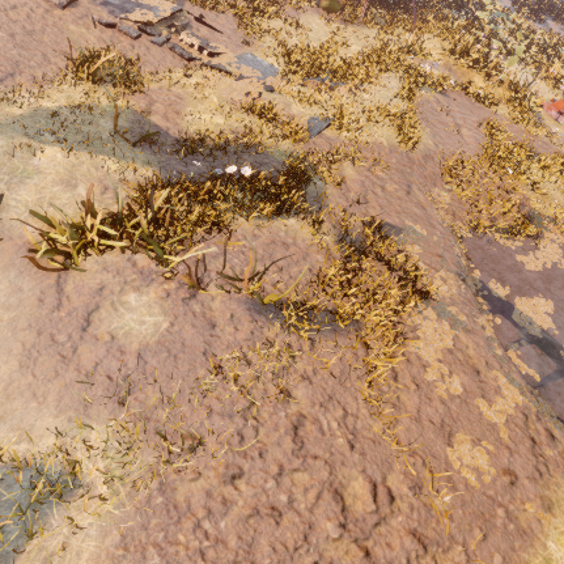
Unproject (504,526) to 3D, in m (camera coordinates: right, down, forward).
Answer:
(3.26, 3.57, 5.81)

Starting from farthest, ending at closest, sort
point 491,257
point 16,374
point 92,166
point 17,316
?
point 491,257
point 92,166
point 17,316
point 16,374

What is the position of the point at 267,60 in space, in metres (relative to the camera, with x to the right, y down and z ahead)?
(-0.46, -7.81, 15.19)

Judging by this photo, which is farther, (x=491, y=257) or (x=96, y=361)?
(x=491, y=257)

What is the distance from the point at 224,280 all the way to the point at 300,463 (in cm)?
339

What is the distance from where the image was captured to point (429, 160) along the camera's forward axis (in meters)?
13.3

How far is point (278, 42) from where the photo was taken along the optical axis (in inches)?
629

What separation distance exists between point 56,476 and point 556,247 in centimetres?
1397

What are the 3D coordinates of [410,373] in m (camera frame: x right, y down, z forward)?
(2.29, 1.63, 7.24)

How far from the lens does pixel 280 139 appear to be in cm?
1136

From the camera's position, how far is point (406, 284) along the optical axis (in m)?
8.28

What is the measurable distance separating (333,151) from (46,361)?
8.39 metres

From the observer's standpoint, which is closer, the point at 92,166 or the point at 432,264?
the point at 92,166

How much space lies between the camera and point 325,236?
915 cm

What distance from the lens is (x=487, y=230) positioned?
469 inches

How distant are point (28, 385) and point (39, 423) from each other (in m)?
0.57

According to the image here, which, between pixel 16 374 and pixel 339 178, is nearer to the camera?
pixel 16 374

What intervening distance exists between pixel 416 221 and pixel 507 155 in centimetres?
610

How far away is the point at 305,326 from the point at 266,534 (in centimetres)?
321

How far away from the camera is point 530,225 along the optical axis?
1278cm

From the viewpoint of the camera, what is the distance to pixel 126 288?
22.7 feet

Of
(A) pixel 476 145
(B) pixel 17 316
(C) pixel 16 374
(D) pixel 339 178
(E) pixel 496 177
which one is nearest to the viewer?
(C) pixel 16 374

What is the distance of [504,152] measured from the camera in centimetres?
1431
